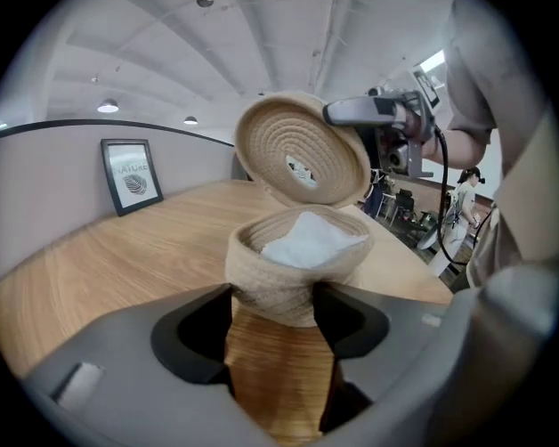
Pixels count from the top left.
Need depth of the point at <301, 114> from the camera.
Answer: 131 millimeters
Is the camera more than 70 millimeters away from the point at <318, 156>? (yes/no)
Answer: yes
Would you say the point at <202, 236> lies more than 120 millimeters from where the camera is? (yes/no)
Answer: yes
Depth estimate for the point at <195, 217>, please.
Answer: 281 millimeters
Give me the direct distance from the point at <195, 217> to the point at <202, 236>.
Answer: 91 millimeters
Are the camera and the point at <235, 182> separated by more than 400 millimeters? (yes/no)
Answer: yes
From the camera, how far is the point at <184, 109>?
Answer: 4144 millimeters
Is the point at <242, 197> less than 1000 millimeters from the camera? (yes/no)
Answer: yes
